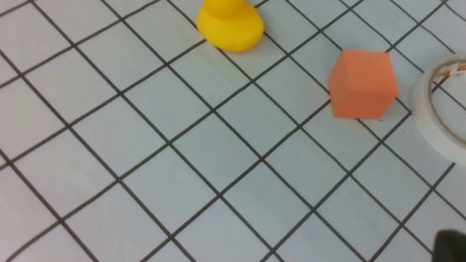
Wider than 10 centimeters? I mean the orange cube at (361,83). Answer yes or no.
No
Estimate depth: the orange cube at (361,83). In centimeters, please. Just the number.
35
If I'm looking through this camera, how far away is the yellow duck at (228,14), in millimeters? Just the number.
365
